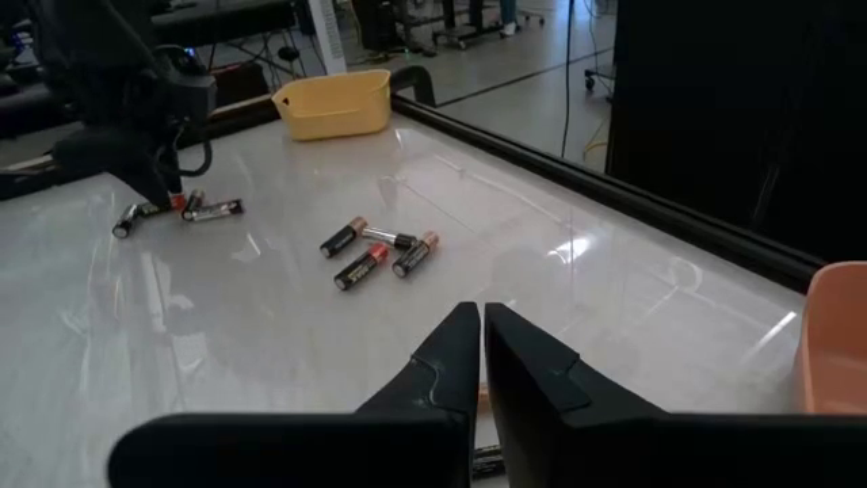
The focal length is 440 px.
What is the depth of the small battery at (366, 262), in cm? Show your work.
Actual size ≈ 5.3 cm
Edge pixels: (337, 286), (387, 246)
Size in pixels = √((387 − 337)² + (286 − 246)²) = 64 px
Depth = focal length × actual size / size in pixels = 440 × 5.3 / 64 = 36.4 cm
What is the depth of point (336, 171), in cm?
51.6
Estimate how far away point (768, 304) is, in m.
0.274
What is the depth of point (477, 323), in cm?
9.0
